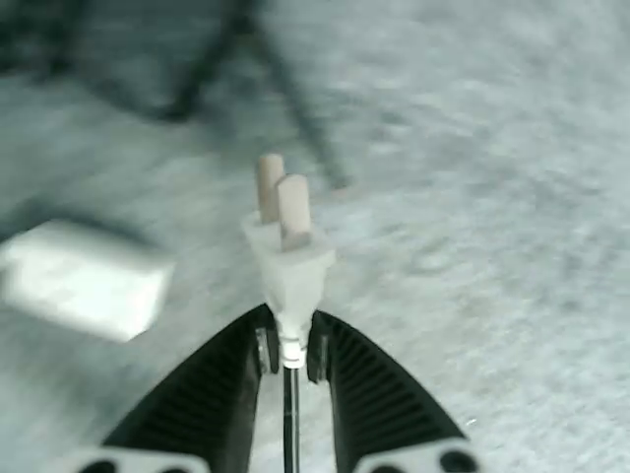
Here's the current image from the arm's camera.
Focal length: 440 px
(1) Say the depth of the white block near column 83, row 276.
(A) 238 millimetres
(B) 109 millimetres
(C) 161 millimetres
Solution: C
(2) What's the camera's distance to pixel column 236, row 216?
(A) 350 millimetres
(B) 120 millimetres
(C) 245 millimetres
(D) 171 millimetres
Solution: D
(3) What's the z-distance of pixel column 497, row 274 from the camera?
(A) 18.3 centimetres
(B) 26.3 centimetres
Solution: A
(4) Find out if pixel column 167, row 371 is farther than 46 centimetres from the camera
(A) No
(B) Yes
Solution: A
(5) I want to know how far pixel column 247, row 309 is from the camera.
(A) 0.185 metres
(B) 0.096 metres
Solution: A
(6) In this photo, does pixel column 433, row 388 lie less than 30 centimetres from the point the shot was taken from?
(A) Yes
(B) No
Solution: A
